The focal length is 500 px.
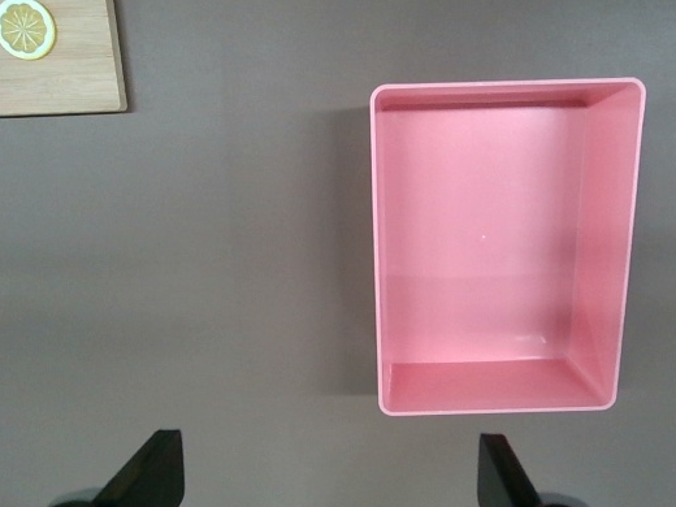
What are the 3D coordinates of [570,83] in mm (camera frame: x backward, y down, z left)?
(-434, -151, -206)

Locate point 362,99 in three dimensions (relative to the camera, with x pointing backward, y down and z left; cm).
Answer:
(-53.6, -16.4, -2.6)

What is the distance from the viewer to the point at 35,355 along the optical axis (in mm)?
629

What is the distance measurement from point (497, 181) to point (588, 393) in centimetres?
24.5

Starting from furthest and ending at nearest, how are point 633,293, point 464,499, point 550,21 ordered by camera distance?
point 464,499 → point 633,293 → point 550,21

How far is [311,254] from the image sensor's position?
577 mm

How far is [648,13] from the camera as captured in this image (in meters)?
0.495

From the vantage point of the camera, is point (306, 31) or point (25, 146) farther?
point (25, 146)

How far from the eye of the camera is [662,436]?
0.594m

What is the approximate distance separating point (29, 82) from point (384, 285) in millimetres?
429

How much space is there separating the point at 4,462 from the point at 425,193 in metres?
0.634

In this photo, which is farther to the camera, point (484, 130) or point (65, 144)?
point (65, 144)

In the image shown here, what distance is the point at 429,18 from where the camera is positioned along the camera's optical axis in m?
0.513

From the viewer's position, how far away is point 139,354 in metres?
0.619

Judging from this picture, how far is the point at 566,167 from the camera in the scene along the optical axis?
1.749 ft

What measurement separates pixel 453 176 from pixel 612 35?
21.6 cm

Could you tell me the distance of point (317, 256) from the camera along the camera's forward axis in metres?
0.577

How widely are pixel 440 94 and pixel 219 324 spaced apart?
0.358m

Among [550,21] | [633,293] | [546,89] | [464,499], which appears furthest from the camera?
[464,499]

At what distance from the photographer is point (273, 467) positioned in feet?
2.107

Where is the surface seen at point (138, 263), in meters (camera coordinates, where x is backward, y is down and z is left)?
(-0.593, 0.011, 0.229)

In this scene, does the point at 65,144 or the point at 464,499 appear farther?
the point at 464,499

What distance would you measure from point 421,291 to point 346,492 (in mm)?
286
